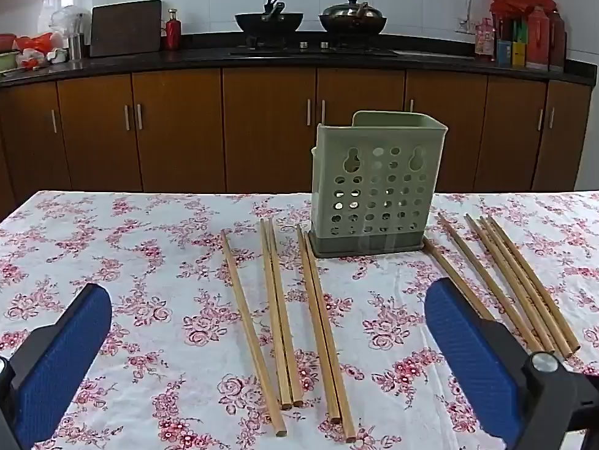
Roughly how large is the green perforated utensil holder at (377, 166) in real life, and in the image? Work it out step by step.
Physical size ≈ 15.5 cm
Edges: (376, 252), (380, 111)
Size in the image = √((380 − 376)² + (252 − 111)²) = 141 px
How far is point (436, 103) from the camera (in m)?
1.498
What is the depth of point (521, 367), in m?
0.063
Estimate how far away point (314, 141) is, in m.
1.566
